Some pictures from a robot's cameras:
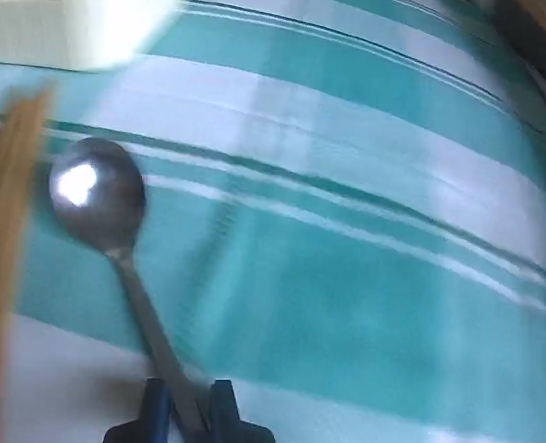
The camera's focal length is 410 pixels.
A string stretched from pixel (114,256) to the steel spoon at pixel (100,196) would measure 0.023m.
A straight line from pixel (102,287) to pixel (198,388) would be 0.050m long.
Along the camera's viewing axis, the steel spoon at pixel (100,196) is 0.138m out.
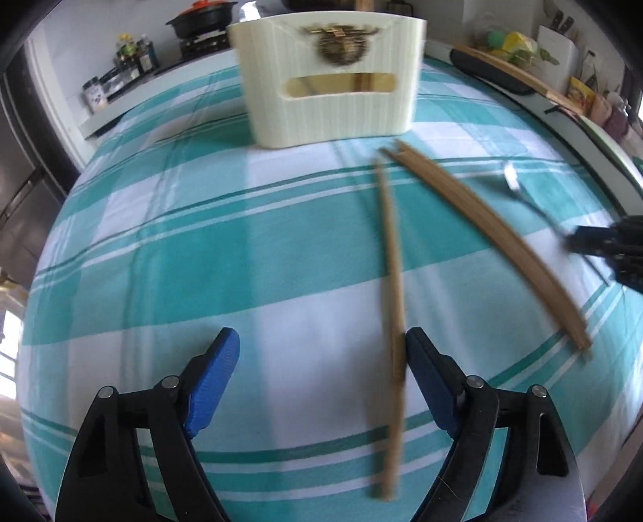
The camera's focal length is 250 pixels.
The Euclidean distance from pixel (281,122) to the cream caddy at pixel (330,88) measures 0.051m.
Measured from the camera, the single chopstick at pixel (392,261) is 0.141m away.
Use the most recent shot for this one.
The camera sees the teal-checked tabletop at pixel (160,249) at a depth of 0.159m.
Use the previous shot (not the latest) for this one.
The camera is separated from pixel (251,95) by 0.220m.
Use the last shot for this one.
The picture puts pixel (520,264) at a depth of 0.131m.
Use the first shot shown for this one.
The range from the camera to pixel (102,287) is 0.135m.
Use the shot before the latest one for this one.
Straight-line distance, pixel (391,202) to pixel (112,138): 0.136m.
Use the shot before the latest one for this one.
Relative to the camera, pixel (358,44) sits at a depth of 0.293m.
